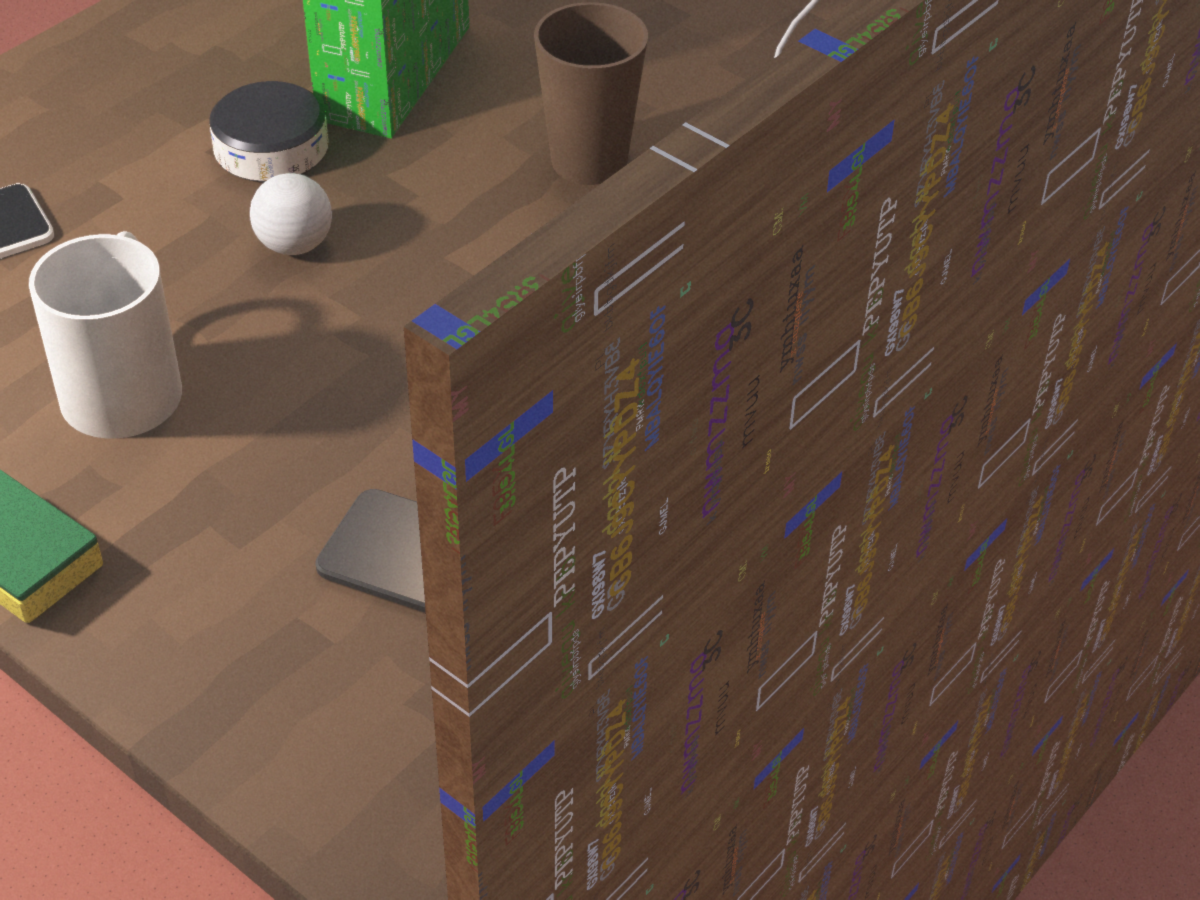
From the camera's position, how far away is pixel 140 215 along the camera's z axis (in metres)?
1.44

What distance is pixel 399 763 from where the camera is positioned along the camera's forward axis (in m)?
1.11

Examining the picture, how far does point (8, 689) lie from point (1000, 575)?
1138 mm

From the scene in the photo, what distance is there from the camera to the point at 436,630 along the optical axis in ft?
2.43

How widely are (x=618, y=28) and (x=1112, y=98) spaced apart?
20.77 inches

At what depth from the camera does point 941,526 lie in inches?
43.83

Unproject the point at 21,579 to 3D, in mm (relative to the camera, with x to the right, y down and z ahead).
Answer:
(-338, 76, 1166)

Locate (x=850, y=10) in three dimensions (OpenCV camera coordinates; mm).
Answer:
(96, -168, 762)

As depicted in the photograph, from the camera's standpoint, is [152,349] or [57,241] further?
[57,241]

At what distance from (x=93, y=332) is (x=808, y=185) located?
0.59 m

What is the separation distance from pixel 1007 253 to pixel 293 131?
64.8 cm

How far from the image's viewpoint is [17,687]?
2.00 meters

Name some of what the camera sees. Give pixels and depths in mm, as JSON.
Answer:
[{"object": "mug", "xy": [111, 351], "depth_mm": 1230}, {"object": "ball", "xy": [290, 214], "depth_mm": 1369}]

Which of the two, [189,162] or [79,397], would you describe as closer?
[79,397]

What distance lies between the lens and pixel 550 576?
76.0 centimetres

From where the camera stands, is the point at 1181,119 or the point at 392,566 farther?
the point at 392,566

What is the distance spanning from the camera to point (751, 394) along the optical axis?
2.699 feet

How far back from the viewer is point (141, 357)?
1.25 metres
